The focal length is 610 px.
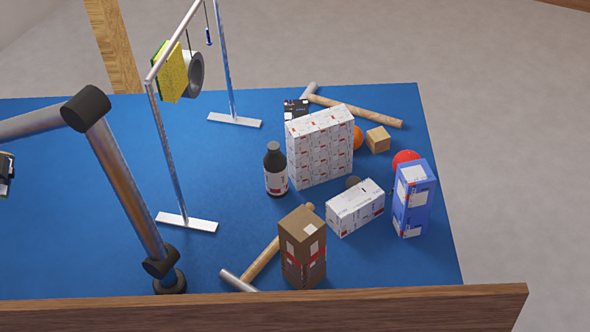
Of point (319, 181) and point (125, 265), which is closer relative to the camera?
point (125, 265)

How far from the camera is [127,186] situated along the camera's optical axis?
1139 mm

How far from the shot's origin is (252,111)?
1.800 meters

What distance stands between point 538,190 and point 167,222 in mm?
1891

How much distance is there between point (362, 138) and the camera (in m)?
1.651

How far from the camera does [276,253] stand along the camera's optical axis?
1.463 metres

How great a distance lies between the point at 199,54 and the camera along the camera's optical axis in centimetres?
142.5

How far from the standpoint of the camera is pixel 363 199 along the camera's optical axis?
4.792ft

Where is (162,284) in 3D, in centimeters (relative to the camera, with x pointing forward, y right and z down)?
(135.6, -29.4, 26.2)

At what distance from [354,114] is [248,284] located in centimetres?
62.7

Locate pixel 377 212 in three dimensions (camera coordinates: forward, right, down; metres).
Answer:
(1.512, 0.204, 0.114)

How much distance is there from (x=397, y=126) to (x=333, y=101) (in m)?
0.202

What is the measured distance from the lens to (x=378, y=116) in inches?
68.14

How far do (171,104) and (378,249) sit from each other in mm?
781

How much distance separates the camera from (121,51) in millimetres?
2704

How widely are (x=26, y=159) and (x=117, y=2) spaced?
3.919ft

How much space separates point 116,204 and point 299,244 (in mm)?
586

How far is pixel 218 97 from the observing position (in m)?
1.848

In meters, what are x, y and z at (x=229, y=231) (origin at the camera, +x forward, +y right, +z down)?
(1.511, -0.162, 0.162)

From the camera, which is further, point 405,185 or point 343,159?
point 343,159

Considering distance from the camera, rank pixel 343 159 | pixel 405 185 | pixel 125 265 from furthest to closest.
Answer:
pixel 343 159 > pixel 125 265 > pixel 405 185

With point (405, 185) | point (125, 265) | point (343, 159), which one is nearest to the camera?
point (405, 185)
